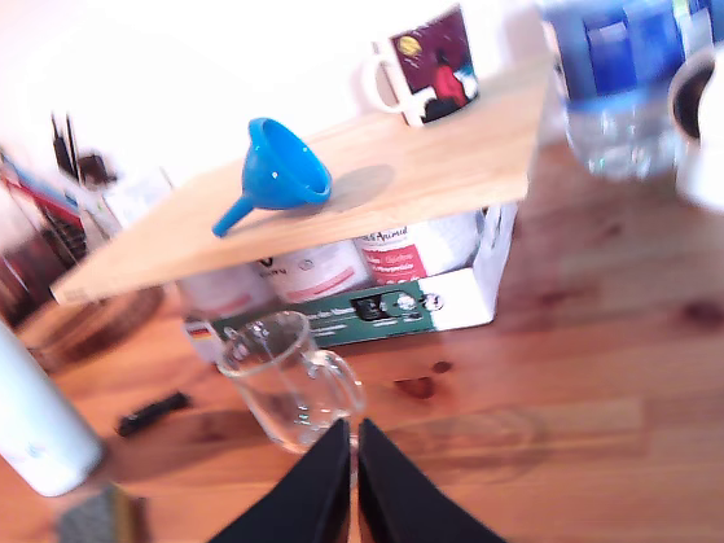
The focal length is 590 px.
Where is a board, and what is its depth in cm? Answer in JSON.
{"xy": [439, 161], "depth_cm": 43.7}
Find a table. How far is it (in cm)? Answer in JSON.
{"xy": [593, 363], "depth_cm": 40.0}
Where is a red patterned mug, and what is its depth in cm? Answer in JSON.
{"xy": [425, 64], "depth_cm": 49.5}
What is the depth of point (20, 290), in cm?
101.7
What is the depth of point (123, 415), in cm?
61.4
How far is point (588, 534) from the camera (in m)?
0.30
